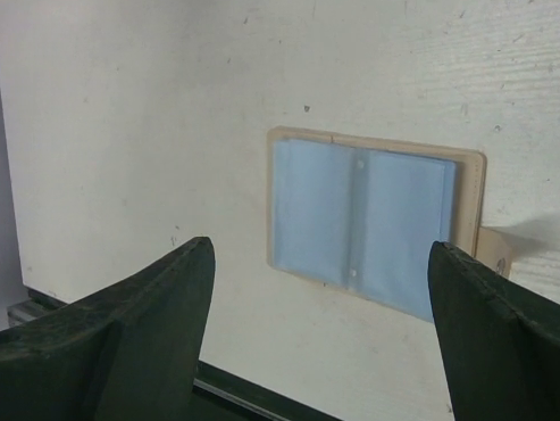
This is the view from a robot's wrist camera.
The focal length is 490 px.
Q1. I need the depth offset of pixel (x=325, y=346) relative to pixel (x=543, y=6), please. Answer in centimetres.
A1. 13.6

Q2. I'd like the distance from the camera to pixel (x=260, y=406). Answer in centimetres.
A2. 42.1

Q3. Verify: pixel (x=6, y=351) has smaller depth from the camera than pixel (x=392, y=386). True or false?
A3. True.

Q4. Which is the far one, pixel (x=64, y=320) or pixel (x=280, y=80)?
A4. pixel (x=280, y=80)

Q5. Estimate the true distance between pixel (x=260, y=406) and pixel (x=280, y=80). Answer in centimetres.
A5. 26.6

